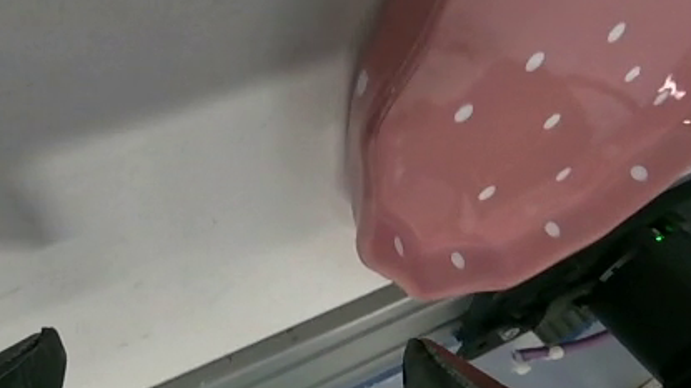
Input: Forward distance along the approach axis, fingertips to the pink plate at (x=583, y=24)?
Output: 93mm
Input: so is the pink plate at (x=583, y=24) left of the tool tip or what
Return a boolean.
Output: false
